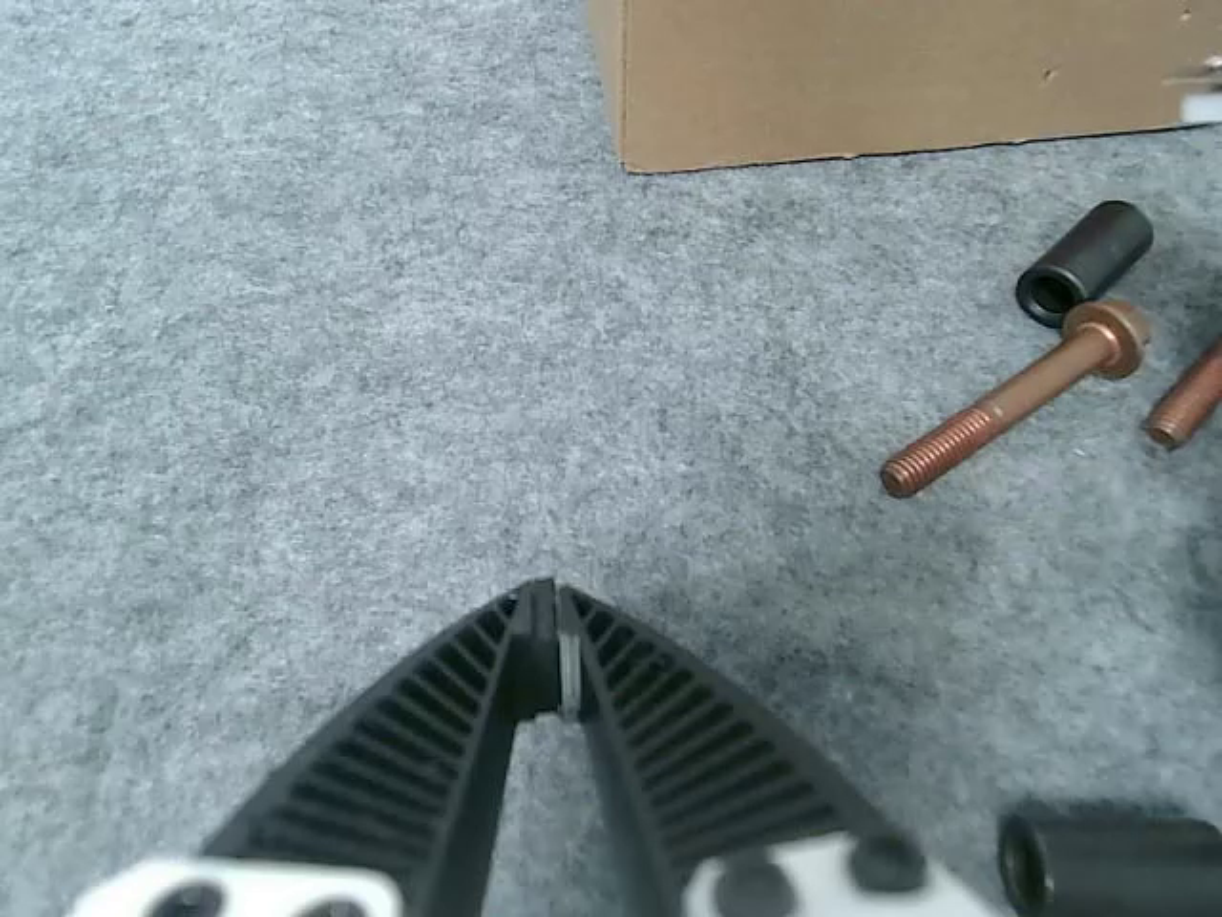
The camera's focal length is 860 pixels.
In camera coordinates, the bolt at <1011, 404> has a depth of 0.200m.
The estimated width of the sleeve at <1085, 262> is 0.017m.
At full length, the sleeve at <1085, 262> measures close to 0.038m.
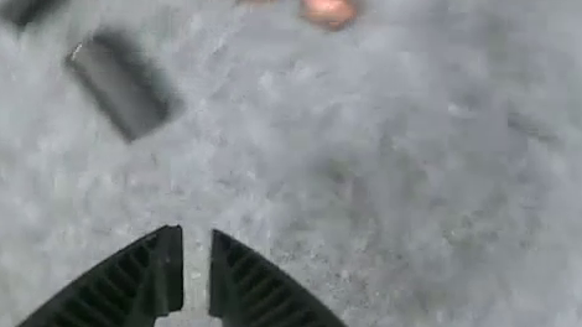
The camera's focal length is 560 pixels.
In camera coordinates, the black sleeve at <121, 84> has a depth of 0.186m.
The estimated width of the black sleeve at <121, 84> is 0.022m.
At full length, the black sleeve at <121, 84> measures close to 0.037m.
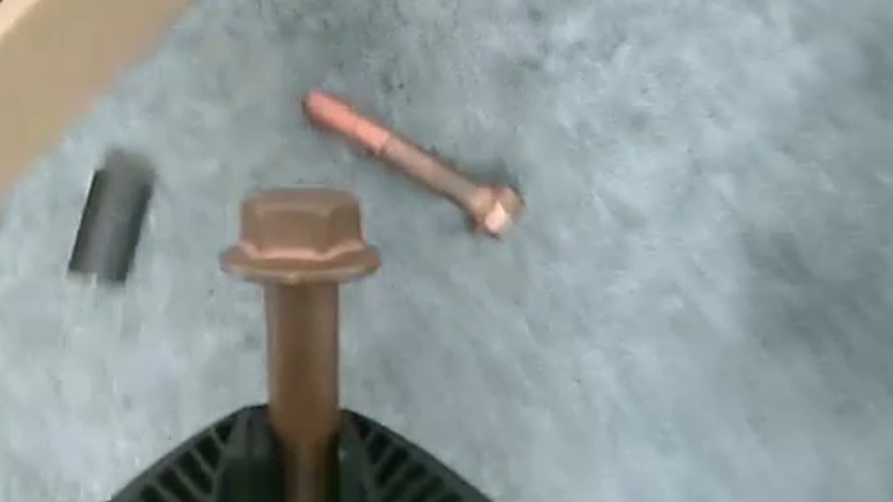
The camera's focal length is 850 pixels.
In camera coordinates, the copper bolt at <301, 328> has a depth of 0.118m.
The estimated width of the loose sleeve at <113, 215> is 0.018m.
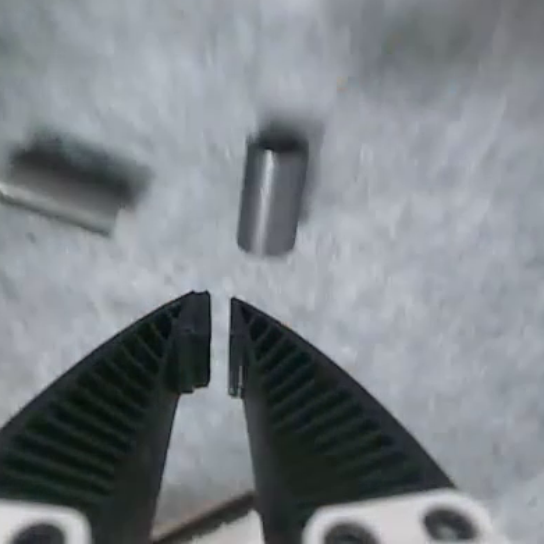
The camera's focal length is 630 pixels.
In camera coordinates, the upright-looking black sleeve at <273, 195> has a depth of 0.175m.
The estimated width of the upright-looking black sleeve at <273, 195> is 0.018m.
